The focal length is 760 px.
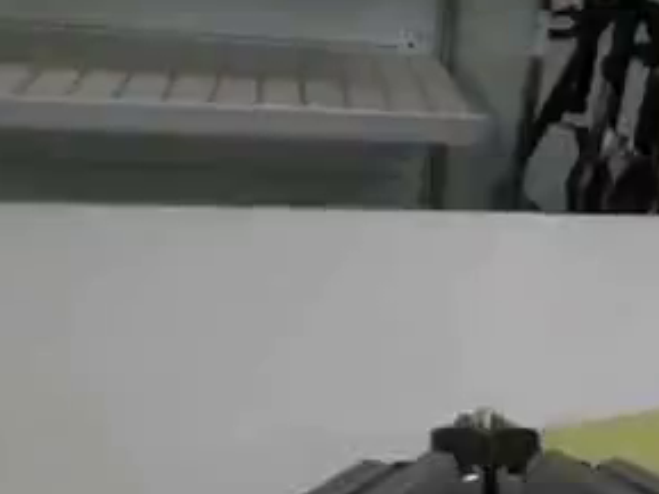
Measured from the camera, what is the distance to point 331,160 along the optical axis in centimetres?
134.2

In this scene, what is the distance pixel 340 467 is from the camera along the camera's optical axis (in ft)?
1.046

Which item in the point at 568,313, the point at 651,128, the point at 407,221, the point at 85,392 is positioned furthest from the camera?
the point at 651,128

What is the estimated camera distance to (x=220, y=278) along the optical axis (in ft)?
1.508

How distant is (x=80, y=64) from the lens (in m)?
1.095

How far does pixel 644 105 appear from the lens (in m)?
1.020

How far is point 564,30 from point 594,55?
3.37 inches

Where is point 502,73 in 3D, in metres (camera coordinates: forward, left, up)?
(0.956, -0.226, 0.224)

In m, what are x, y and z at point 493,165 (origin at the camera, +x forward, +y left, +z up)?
(0.982, -0.220, 0.109)

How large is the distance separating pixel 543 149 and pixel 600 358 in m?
0.996

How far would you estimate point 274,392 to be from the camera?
1.189ft

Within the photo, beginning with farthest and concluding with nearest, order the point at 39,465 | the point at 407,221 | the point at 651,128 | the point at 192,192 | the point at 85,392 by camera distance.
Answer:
1. the point at 192,192
2. the point at 651,128
3. the point at 407,221
4. the point at 85,392
5. the point at 39,465

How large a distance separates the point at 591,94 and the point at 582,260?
2.478ft

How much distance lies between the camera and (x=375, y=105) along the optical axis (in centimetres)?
102.4

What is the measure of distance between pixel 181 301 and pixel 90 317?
4.7 centimetres

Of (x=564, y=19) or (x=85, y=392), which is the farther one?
(x=564, y=19)

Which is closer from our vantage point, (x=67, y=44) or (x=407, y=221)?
(x=407, y=221)

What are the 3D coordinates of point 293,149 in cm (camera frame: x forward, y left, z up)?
(133.0, 5.8, 17.0)

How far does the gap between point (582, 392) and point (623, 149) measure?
81.7cm

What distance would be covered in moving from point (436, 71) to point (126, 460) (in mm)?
986

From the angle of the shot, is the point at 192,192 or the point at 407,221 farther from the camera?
the point at 192,192

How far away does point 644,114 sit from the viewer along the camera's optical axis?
1.027 m

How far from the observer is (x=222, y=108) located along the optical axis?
3.165 feet
